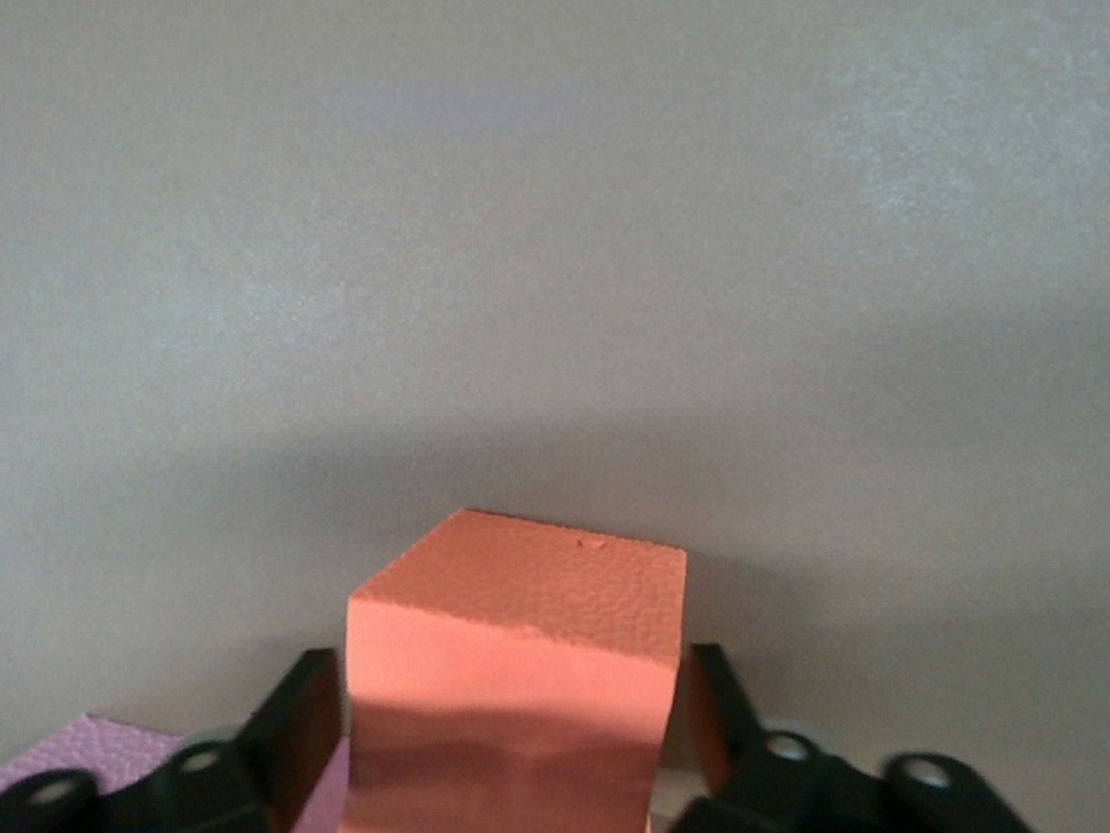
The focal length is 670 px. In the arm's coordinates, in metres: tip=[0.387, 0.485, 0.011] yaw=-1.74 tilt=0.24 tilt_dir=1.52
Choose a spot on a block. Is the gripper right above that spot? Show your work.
Block: pixel (514, 642)
Where the gripper would land: (514, 663)
Error right in the image ≈ 0.014 m
Error up in the image ≈ 0.028 m
Image right, in the arm's axes = (cos(yaw), sin(yaw)) = (cos(-1.74), sin(-1.74)) = (-0.168, -0.986)
Image up, in the arm's axes = (-sin(yaw), cos(yaw)) = (0.986, -0.168)
Move = error right × image right + error up × image up = 0.014 × (-0.168, -0.986) + 0.028 × (0.986, -0.168) = (0.025, -0.019) m
Goal = tip + move = (0.387, 0.485) + (0.025, -0.019) = (0.412, 0.466) m
Distance to move = √(0.025² + (-0.019)²) = 0.031 m
Lined up (within 0.02 m)? 0.031 ≥ 0.02, so no
